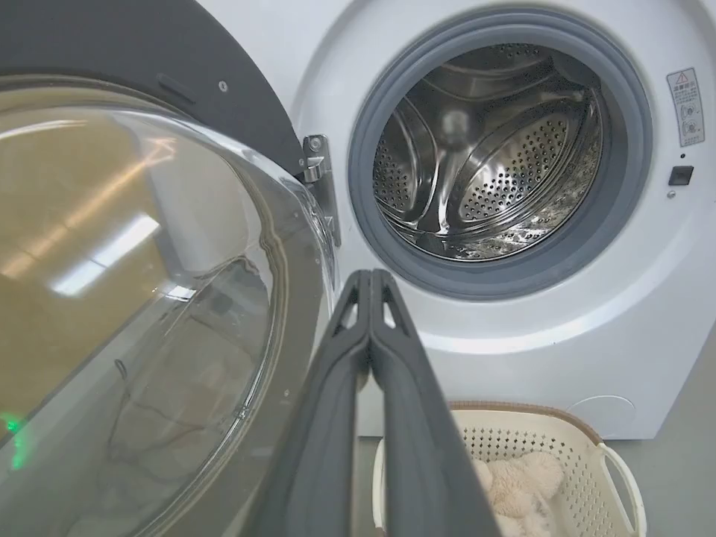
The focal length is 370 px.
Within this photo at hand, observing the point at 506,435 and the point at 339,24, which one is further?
the point at 506,435

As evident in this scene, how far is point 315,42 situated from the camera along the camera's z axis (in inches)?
13.64

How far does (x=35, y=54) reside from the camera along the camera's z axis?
0.17 meters

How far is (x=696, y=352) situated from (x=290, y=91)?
0.62m

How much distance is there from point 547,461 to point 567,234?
1.089ft

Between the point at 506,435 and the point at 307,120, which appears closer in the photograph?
the point at 307,120

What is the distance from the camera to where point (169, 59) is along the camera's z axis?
22.9 cm

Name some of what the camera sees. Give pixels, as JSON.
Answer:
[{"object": "washing machine door", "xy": [90, 298]}]

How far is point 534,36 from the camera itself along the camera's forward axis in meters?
0.33

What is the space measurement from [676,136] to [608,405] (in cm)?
40.1

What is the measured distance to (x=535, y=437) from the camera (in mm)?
536

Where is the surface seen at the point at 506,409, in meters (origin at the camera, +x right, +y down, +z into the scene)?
(0.219, 0.211, 0.535)

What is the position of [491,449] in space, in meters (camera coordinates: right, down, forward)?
(0.207, 0.283, 0.563)

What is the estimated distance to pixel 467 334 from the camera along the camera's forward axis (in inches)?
20.55

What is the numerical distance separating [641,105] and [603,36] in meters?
0.08

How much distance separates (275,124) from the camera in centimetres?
32.3

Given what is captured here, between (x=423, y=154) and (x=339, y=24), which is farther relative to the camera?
(x=423, y=154)

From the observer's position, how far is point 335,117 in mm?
396
